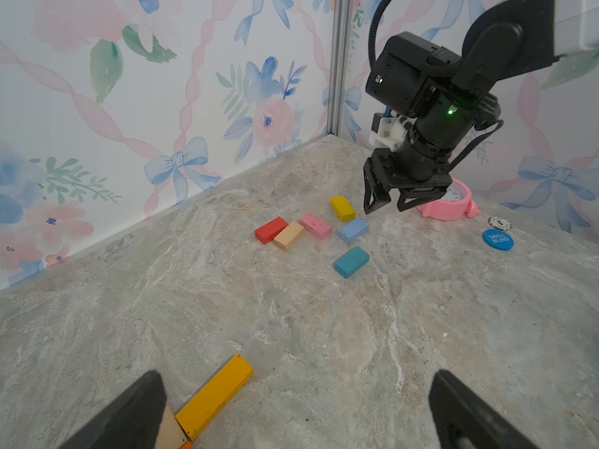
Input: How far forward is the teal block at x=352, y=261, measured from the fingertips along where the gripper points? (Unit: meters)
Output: 0.332 m
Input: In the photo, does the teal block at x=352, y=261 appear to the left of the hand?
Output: no
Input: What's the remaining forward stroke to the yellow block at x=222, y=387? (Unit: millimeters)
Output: 150 mm
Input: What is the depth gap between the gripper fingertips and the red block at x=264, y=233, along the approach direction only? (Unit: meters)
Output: 0.395 m
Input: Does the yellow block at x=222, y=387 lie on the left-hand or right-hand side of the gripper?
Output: left
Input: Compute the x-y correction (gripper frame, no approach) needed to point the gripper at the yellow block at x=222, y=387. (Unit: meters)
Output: left: 0.090 m, down: 0.223 m
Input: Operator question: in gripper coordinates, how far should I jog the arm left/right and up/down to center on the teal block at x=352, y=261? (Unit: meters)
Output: right: 0.091 m, down: 0.180 m
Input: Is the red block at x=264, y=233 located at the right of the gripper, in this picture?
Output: no
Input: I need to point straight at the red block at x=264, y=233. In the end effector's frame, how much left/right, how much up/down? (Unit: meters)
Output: left: 0.065 m, down: 0.164 m
